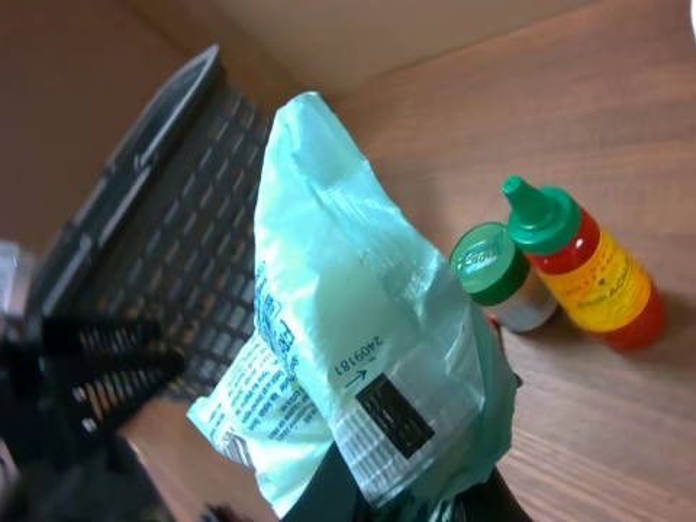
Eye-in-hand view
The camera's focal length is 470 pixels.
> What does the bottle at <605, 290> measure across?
approximately 4.7 centimetres
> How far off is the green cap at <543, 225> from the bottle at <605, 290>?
approximately 6.8 centimetres
